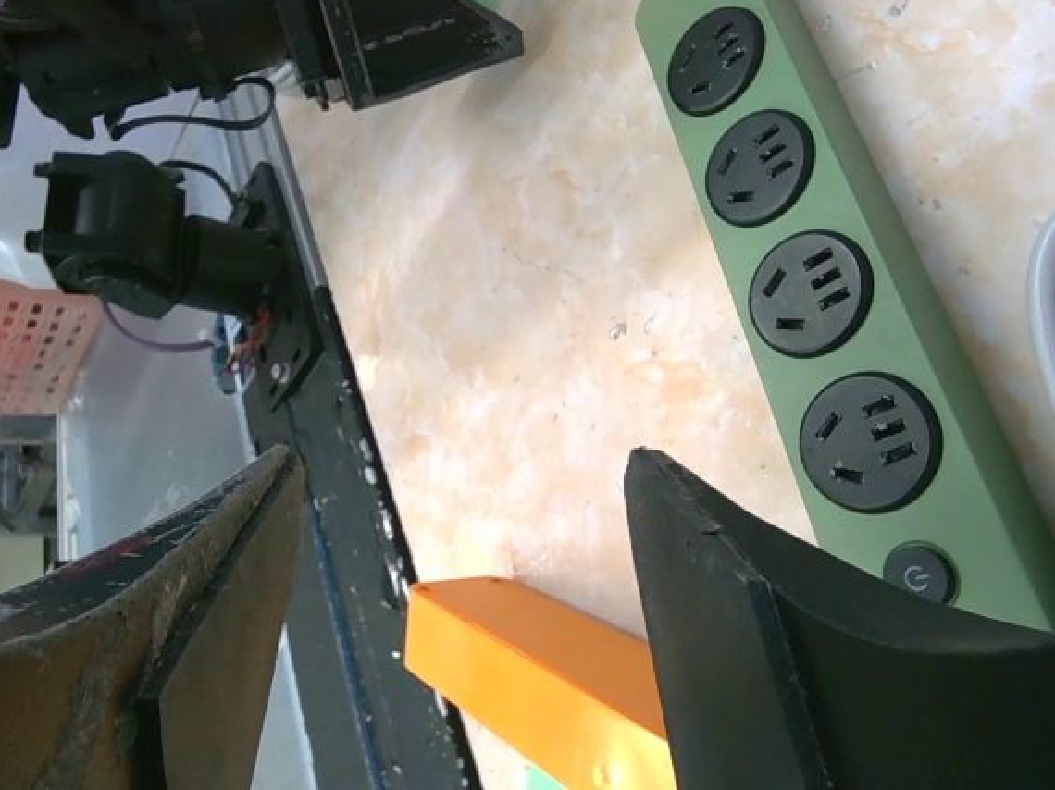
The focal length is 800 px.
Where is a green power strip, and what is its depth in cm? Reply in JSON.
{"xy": [924, 513], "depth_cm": 19.2}
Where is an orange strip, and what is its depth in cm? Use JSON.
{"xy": [541, 670], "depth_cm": 24.8}
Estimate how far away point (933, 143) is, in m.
0.23
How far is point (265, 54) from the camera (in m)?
0.34
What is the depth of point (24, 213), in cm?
45.6
